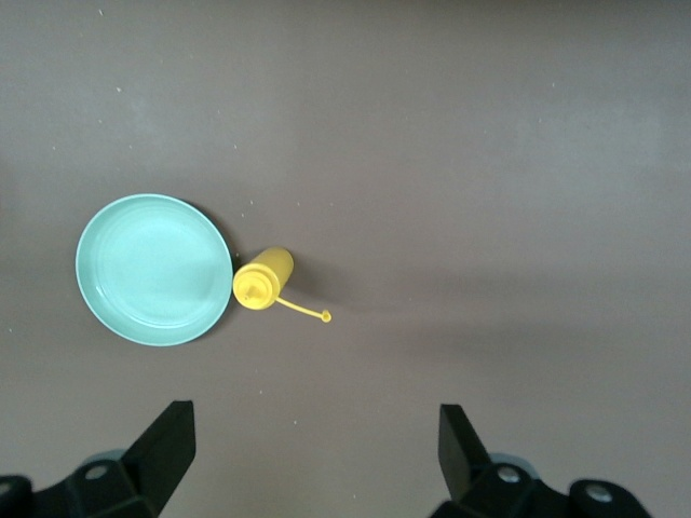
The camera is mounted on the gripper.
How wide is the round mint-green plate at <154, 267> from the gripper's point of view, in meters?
I'd say 0.196 meters.
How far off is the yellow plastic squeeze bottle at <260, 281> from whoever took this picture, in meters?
It's 0.413 meters away.
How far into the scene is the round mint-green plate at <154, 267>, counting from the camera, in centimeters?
I'd say 55.0 centimeters.
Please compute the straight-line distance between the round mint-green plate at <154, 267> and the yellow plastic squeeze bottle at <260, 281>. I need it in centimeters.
Close to 21.8 centimeters.
